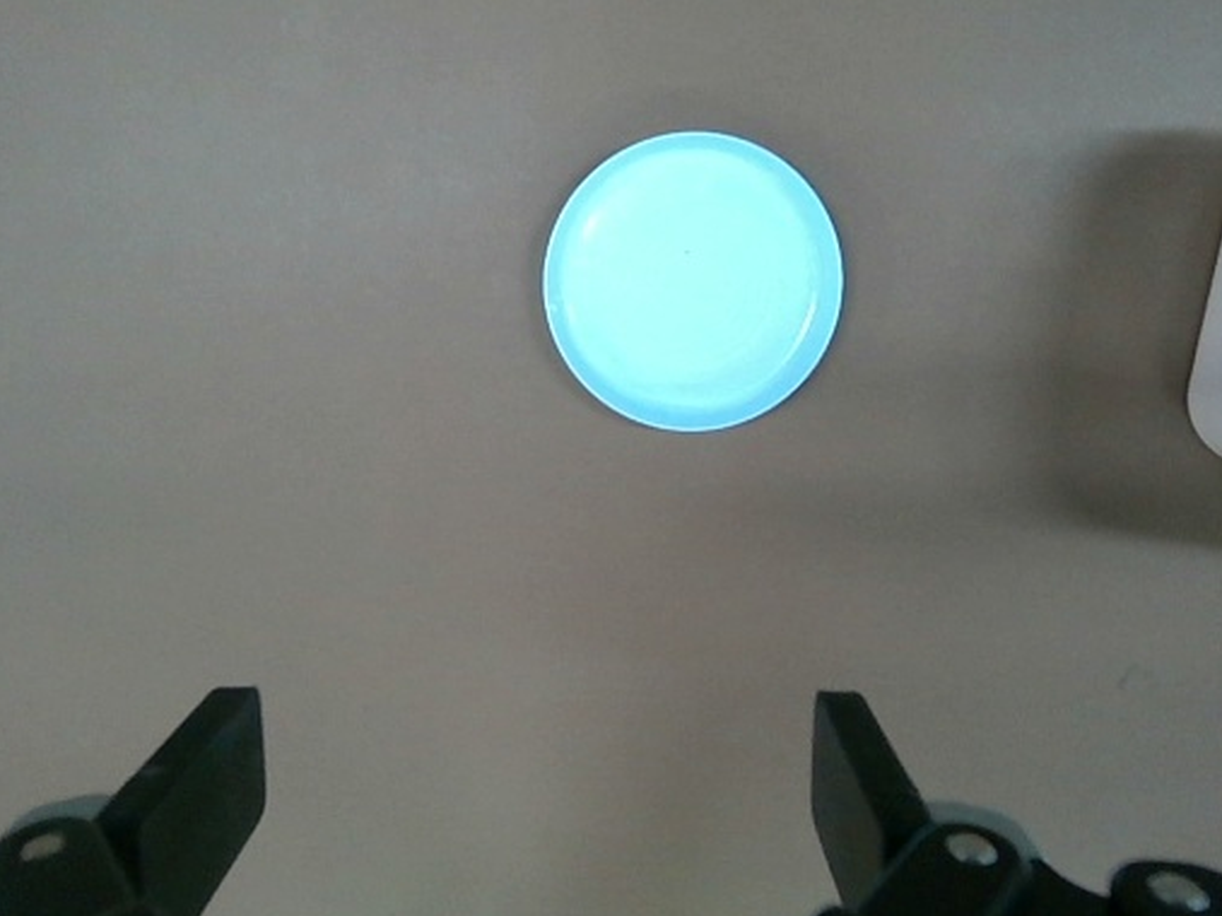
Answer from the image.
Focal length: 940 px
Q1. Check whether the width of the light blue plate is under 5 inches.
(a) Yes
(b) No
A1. b

